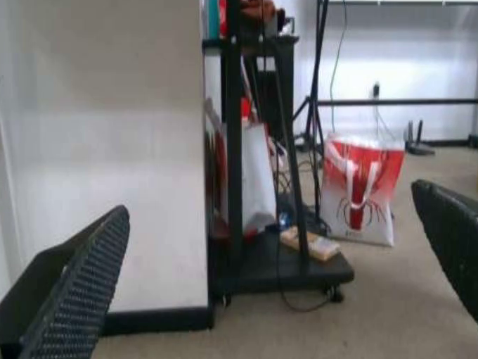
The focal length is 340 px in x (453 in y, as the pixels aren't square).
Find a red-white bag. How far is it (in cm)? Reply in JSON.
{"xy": [363, 168], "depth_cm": 129.1}
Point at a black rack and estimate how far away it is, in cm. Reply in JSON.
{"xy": [243, 265], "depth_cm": 101.5}
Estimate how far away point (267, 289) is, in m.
0.976
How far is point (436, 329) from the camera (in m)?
0.896
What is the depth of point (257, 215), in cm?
110.1
